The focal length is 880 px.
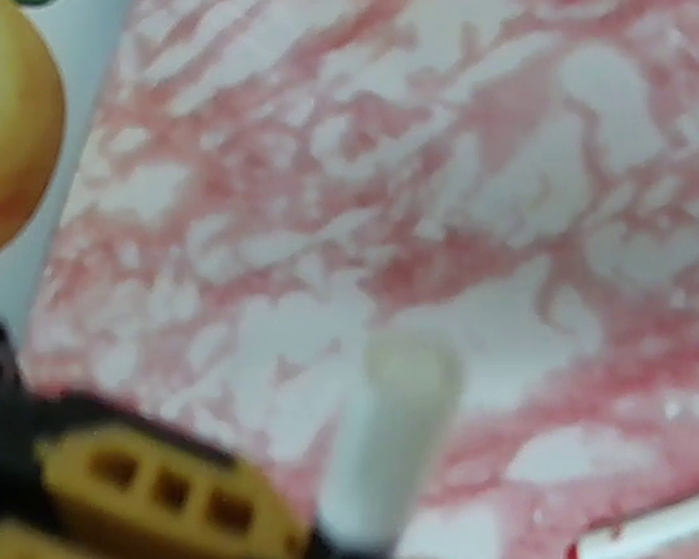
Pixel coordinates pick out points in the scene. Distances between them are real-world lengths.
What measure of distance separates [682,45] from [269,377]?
10.89 inches

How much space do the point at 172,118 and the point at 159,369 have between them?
8.05 inches

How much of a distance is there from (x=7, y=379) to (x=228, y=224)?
0.361 meters

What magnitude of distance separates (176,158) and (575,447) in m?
0.383

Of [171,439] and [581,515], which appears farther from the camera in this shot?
[581,515]

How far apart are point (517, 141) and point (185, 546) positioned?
1.015 feet

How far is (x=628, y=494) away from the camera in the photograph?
32.0cm

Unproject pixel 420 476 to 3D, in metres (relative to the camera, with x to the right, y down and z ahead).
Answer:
(0.010, 0.027, 0.118)

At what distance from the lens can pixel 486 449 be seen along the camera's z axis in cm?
37.1

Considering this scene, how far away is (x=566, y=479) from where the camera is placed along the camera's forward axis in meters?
0.342

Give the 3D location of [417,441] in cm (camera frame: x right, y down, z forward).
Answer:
(0.9, 2.1, 11.2)

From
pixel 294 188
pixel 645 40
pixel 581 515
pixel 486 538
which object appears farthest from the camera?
pixel 294 188

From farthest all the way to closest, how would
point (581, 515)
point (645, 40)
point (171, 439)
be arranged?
point (645, 40)
point (581, 515)
point (171, 439)

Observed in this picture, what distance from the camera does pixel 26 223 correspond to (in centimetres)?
77.8

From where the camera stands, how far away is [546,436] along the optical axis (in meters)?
0.354

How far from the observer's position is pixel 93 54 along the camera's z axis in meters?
0.831

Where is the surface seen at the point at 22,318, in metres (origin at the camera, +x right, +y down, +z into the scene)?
(-0.305, 0.041, 0.774)

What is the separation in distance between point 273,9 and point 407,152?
0.202 meters

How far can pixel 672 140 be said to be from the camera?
35.8 cm

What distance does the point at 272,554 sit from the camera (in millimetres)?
154

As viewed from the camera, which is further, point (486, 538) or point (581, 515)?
point (486, 538)

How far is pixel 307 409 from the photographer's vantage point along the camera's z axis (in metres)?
0.451

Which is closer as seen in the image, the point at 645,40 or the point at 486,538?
the point at 486,538
